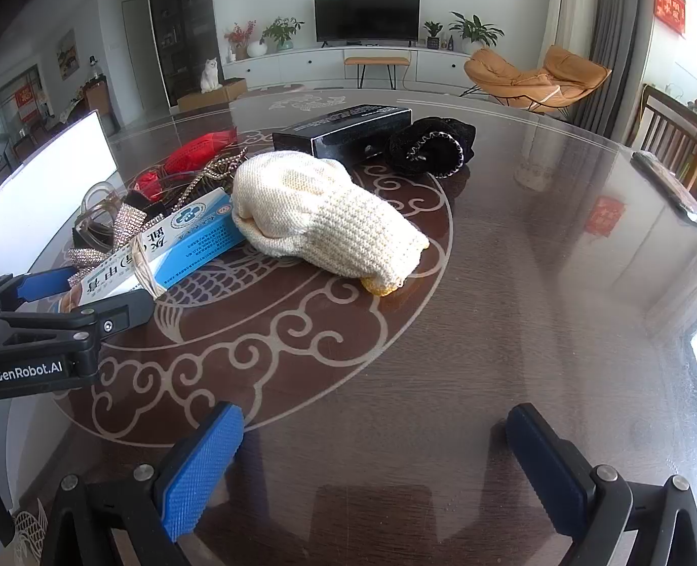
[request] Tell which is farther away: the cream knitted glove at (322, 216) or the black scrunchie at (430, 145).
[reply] the black scrunchie
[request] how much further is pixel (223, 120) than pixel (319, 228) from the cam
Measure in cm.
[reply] 23.8 cm
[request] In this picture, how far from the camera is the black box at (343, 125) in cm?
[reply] 20.2 cm
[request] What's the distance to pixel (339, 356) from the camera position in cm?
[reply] 12.6 cm
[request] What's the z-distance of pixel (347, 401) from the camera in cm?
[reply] 11.3 cm
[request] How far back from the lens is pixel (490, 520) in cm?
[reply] 7.6 cm
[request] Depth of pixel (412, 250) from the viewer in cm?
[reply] 14.2 cm
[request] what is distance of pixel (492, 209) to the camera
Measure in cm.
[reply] 19.2 cm
